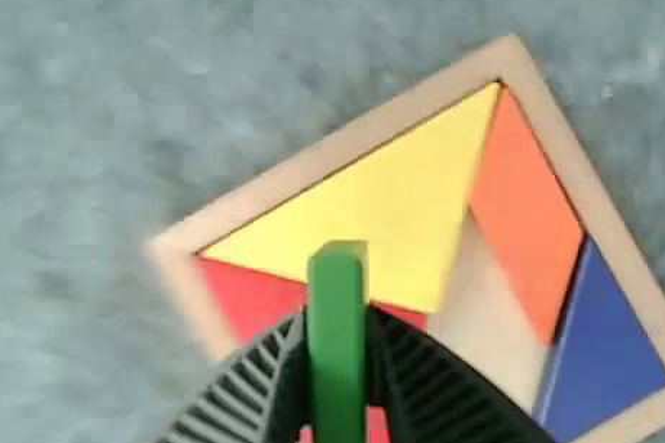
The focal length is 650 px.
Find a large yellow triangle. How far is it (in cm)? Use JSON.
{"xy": [397, 200], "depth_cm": 18.7}
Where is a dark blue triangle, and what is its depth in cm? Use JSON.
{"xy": [603, 364], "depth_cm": 19.0}
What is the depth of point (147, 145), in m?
0.195
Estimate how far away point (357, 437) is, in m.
0.109
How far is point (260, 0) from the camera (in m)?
0.196
